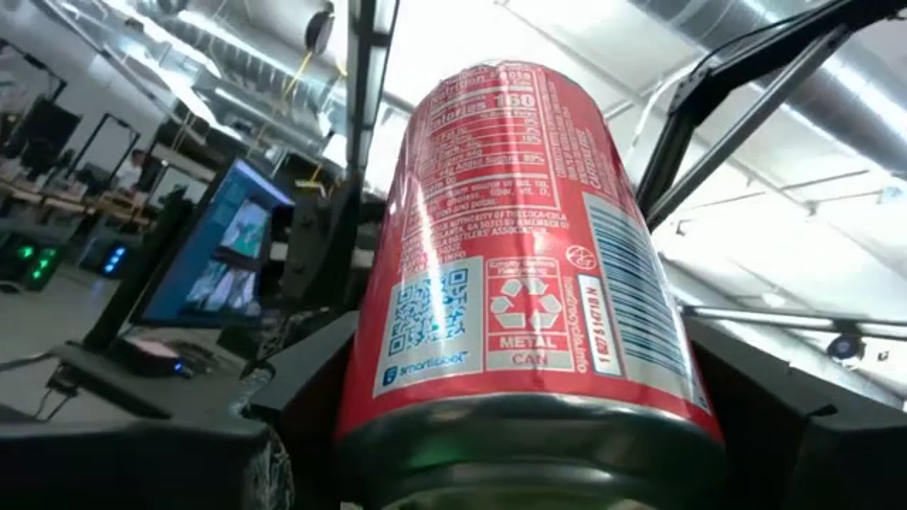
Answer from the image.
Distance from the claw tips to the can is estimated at 4.9 centimetres.
